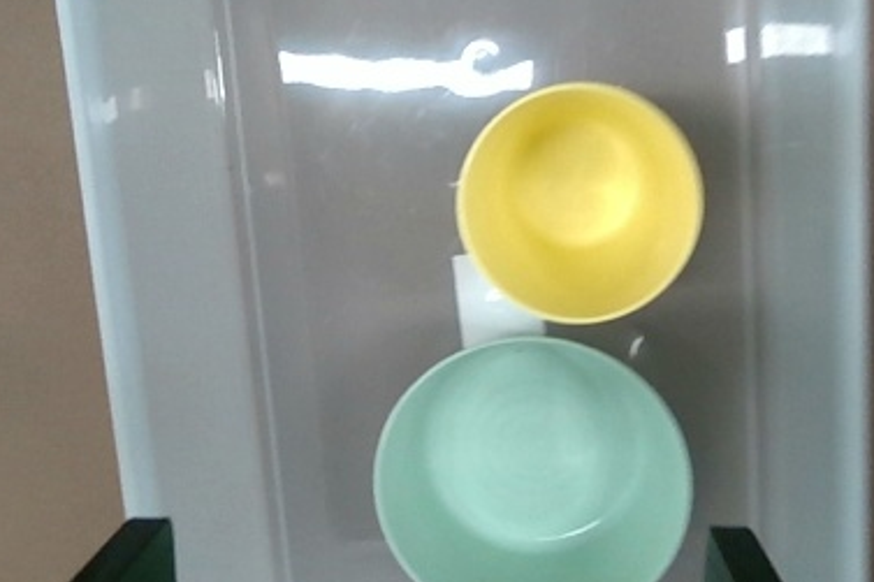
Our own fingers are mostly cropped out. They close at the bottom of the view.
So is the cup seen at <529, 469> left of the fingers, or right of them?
My answer: right.
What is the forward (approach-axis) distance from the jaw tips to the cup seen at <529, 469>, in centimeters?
Roughly 22.1cm ahead of the tips.
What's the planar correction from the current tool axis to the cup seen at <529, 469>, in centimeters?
It's 2.3cm to the right and 5.8cm down.
